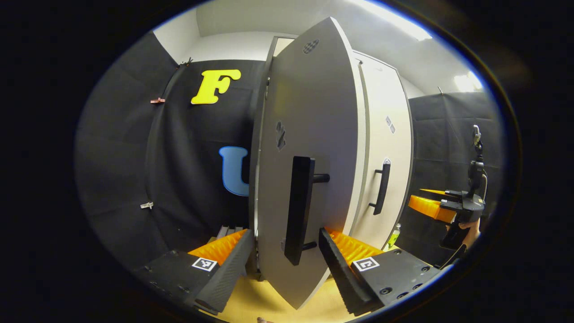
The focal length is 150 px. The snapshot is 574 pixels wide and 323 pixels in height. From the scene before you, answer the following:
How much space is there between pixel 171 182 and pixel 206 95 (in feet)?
2.154

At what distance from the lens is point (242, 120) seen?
0.816 meters

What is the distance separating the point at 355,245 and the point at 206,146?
86.8 cm

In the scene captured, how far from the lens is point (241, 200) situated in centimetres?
83.8

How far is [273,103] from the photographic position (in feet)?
1.002

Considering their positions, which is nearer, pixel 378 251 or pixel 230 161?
pixel 378 251

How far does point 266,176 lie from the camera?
324mm

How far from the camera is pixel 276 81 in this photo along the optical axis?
304mm

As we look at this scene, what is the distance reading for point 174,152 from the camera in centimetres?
66.5

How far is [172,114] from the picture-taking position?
0.636m

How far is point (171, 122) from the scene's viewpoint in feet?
2.102

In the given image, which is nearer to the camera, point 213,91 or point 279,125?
point 279,125

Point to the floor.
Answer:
[264, 296]

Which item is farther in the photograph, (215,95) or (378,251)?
(215,95)

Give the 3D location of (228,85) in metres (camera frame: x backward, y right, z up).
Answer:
(-0.764, -0.380, 0.584)

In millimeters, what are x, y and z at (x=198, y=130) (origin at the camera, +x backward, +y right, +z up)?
(-721, -525, 227)

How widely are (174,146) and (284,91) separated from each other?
30.72 inches

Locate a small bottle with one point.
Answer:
(393, 234)

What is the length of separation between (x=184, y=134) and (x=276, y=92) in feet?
2.318
